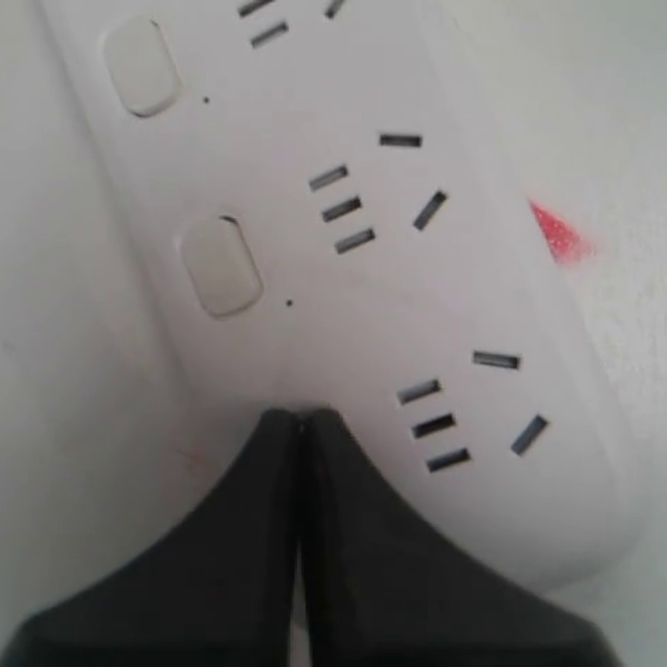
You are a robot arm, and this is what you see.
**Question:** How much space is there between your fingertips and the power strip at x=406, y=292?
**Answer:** 42 millimeters from the fingertips.

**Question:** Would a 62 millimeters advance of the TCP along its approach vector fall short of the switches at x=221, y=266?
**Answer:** No

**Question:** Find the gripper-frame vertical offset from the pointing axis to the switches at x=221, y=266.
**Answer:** Jog 33 millimeters up.

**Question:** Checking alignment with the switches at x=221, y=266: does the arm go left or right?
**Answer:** I'd say left.

